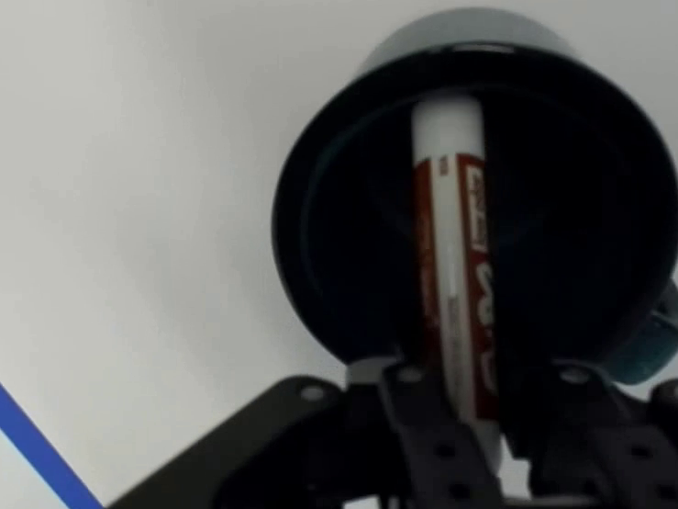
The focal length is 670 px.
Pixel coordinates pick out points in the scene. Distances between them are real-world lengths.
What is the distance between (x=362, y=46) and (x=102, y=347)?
19.5 cm

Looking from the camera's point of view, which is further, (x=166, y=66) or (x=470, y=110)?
(x=166, y=66)

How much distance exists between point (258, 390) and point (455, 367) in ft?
0.634

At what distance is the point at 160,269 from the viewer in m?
0.302

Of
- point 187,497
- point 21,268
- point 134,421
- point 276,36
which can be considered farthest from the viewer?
point 134,421

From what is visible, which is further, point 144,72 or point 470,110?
point 144,72

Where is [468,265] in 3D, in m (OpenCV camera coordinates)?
(0.029, 0.002, 0.151)

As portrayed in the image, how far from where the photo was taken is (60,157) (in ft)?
0.929

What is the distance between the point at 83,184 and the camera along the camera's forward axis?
11.32 inches

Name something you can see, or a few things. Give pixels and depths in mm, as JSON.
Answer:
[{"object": "slim red-and-white marker", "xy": [455, 244], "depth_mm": 152}]

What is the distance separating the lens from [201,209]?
0.283m

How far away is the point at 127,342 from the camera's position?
32.5 centimetres

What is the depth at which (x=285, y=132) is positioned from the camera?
0.261 metres

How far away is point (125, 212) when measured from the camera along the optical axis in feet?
0.952

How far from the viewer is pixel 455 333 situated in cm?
14.9

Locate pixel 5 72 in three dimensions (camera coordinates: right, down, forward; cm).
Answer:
(-13.4, -7.3, 26.9)

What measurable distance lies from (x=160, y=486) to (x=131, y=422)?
0.900 ft

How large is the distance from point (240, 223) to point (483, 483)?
0.681 ft
